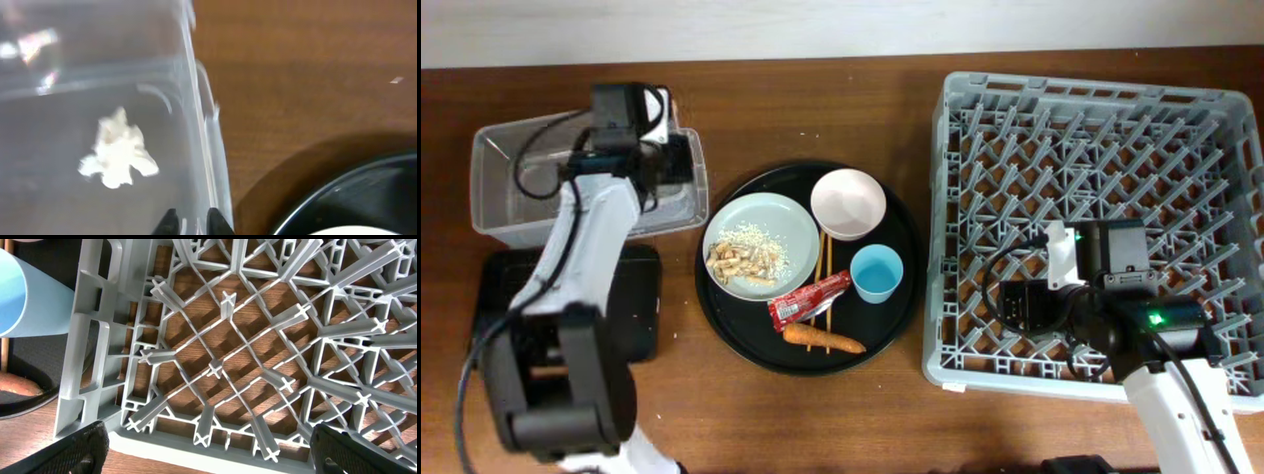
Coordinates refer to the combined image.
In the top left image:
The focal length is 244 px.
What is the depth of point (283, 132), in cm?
22.5
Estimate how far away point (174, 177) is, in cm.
21.7
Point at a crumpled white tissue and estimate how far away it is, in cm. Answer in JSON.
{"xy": [118, 150], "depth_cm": 21.4}
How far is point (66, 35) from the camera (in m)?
0.24
